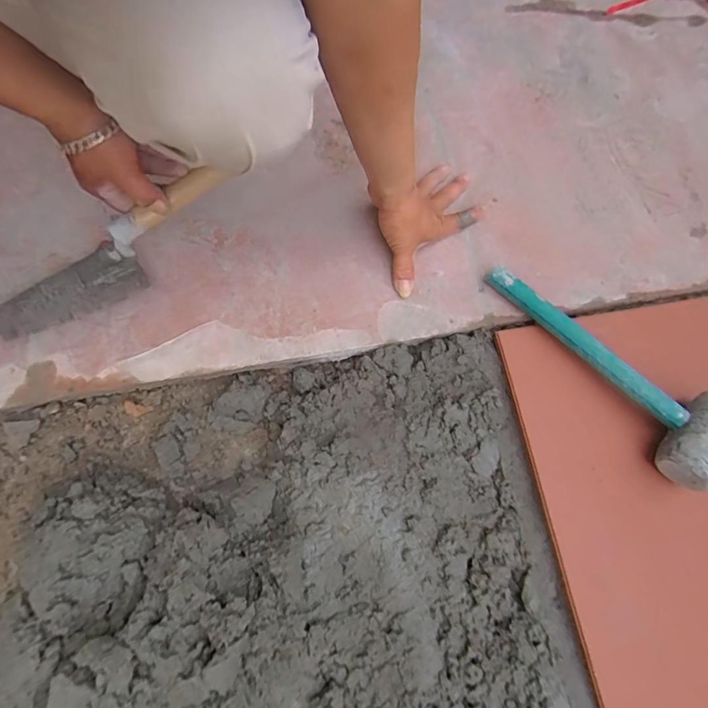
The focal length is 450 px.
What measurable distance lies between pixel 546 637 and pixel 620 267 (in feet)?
1.35

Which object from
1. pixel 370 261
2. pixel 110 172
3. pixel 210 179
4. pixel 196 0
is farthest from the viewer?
pixel 370 261

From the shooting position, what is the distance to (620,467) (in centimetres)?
54.1

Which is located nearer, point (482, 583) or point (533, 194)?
point (482, 583)

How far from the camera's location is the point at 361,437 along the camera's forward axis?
19.60 inches

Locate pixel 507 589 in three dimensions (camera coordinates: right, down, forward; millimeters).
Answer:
(155, 234, 468)

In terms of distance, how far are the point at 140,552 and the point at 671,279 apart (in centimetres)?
64.9

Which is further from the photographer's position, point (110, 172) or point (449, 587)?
point (449, 587)

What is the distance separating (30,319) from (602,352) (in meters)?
0.59

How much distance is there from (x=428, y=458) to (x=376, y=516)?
8.0 cm

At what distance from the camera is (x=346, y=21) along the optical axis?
29.6 cm

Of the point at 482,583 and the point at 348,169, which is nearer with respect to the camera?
the point at 482,583

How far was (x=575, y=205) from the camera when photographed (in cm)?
55.9

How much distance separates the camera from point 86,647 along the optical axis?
1.306 feet

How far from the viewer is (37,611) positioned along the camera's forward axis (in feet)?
1.37

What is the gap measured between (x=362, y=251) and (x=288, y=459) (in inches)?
10.01

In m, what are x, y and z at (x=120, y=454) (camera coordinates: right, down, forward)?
(-0.252, 0.107, 0.517)

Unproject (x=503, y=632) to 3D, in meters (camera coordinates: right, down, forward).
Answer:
(0.147, 0.270, 0.461)

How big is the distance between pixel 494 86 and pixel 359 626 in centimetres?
68.3

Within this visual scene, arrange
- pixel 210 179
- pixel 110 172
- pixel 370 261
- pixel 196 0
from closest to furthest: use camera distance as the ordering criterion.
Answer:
pixel 196 0
pixel 110 172
pixel 210 179
pixel 370 261

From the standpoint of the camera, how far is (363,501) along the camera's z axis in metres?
0.49

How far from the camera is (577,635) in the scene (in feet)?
1.51

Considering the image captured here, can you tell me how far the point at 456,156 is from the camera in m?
0.57
